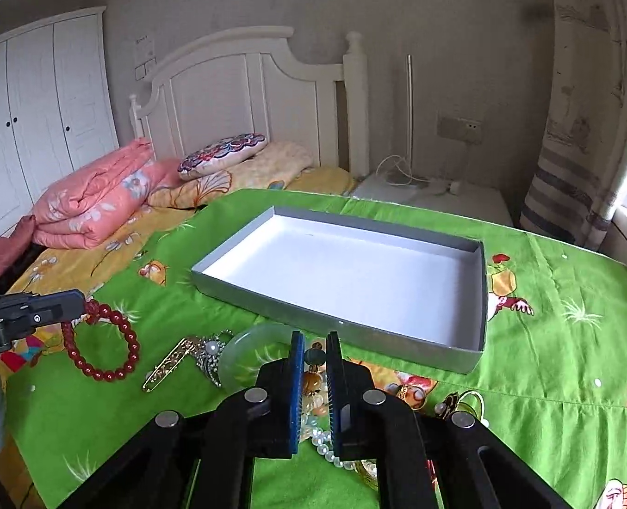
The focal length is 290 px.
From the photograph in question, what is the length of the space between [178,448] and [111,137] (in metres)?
2.480

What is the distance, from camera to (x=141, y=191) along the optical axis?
1022 mm

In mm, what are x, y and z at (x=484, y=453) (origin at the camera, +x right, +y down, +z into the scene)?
(45, 51, 50)

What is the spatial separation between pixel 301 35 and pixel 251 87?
32.2 cm

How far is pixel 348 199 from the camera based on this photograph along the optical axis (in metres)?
0.478

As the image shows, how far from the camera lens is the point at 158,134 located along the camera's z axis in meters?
1.479

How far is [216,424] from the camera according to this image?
6.3cm

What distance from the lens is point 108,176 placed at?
86.6 centimetres

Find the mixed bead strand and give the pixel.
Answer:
(313, 382)

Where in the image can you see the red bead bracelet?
(102,343)

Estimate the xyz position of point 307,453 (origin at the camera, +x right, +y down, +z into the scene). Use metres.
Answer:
(-0.004, 0.132, 0.155)

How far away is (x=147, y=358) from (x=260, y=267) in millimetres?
166

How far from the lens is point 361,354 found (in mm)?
222

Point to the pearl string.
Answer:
(327, 444)

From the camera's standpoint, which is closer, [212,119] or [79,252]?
[79,252]

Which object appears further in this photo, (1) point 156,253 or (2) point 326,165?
(2) point 326,165

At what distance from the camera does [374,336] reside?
0.210 meters

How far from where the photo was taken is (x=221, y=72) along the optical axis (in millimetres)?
1092

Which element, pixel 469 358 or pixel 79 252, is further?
pixel 79 252

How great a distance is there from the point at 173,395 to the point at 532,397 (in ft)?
0.976
